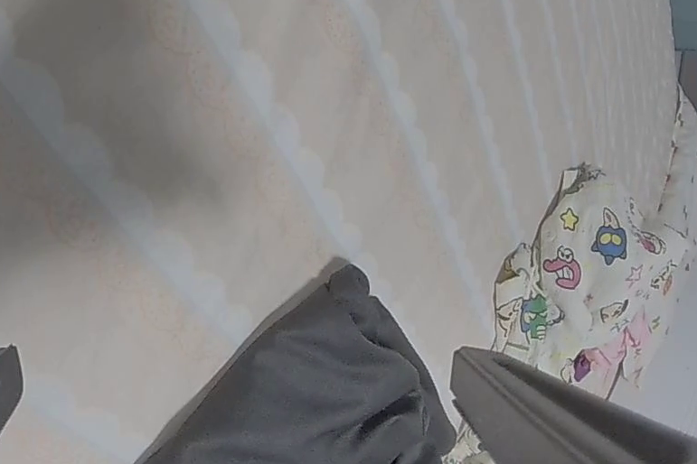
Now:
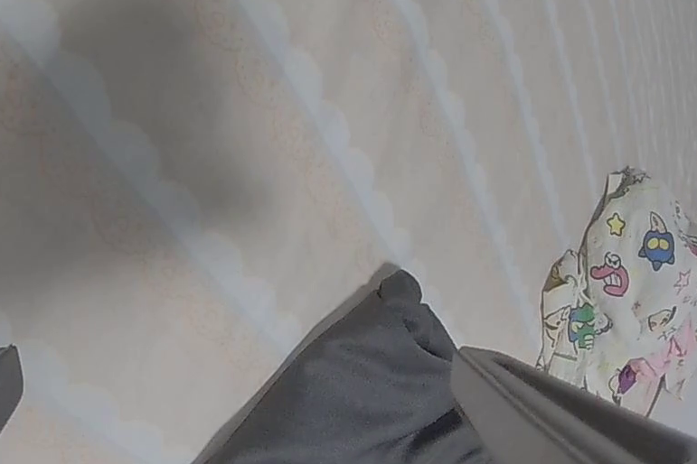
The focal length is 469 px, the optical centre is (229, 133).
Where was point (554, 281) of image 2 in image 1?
[507, 273]
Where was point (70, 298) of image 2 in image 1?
[27, 292]
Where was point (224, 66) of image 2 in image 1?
[175, 70]
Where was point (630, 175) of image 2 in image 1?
[585, 171]
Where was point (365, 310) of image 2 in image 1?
[314, 302]
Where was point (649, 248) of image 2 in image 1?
[602, 243]
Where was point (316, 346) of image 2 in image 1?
[266, 336]
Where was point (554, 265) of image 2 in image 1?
[507, 258]
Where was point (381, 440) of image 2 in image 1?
[330, 427]
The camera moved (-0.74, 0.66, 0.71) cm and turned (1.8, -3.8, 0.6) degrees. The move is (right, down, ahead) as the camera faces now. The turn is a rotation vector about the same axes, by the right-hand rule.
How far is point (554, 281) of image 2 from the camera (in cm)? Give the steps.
Same point in image 1: (507, 273)
Lens distortion: too large to triangulate
Depth ≈ 35.8 cm
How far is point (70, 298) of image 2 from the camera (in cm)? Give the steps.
Same point in image 1: (27, 292)
Lens distortion: too large to triangulate
Depth ≈ 15.5 cm
